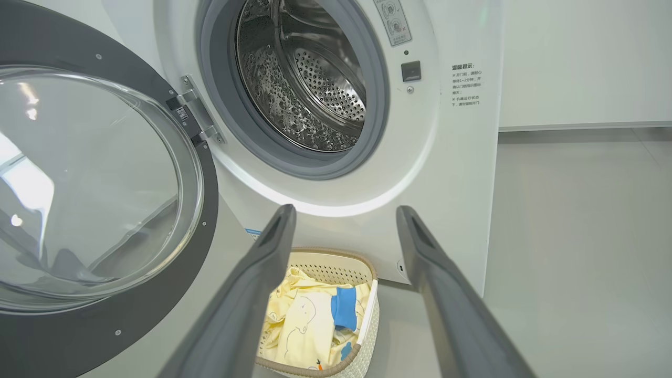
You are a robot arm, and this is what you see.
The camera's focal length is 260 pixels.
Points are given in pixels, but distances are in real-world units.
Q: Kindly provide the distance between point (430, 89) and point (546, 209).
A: roughly 55.0 centimetres
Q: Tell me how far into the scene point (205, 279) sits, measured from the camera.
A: 72.7 centimetres from the camera.
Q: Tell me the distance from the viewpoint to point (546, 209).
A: Its depth is about 61.7 centimetres.
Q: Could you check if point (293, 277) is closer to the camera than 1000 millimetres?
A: Yes.
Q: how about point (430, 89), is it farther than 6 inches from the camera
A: Yes.
